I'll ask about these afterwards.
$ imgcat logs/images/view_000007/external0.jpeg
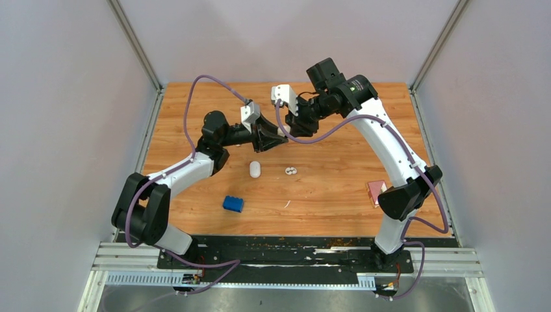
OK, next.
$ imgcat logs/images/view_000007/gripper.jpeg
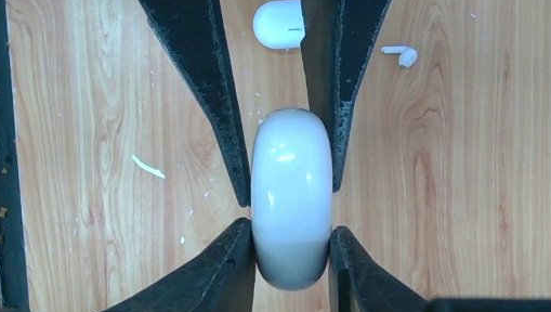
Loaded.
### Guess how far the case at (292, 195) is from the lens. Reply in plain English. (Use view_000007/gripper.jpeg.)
Close to 12.2 centimetres.

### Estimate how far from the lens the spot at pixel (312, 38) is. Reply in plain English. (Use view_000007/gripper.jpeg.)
14.8 centimetres.

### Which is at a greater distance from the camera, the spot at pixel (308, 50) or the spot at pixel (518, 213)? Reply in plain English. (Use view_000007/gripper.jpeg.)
I think the spot at pixel (518, 213).

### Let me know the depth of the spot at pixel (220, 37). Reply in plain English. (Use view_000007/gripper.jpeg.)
About 12.2 centimetres from the camera.

